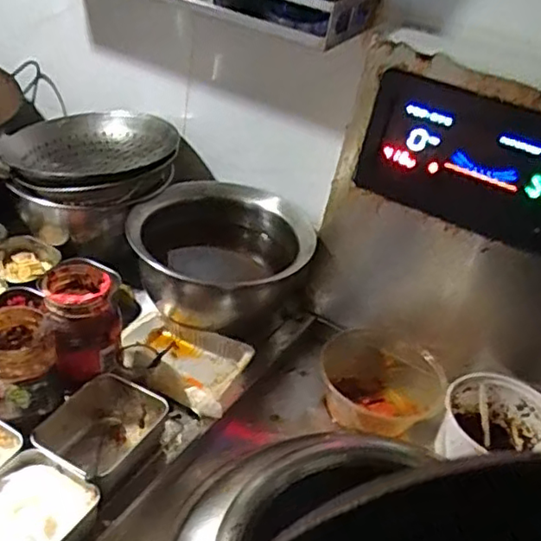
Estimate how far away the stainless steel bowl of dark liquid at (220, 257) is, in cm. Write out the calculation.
Opposite edges: (125, 238), (318, 238)
Physical span ≈ 28.2 cm
Span in pixels = 318 - 125 = 193 px
Focal length ≈ 620 px
Depth = focal length × physical span / span in pixels = 620 × 28.2 / 193 = 90.6 cm
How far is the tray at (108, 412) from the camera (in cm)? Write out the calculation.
Opposite edges: (139, 385), (64, 462)
Physical span ≈ 12.3 cm
Span in pixels = √((139 - 64)² + (462 - 385)²) = 107 px
Depth = focal length × physical span / span in pixels = 620 × 12.3 / 107 = 71.3 cm
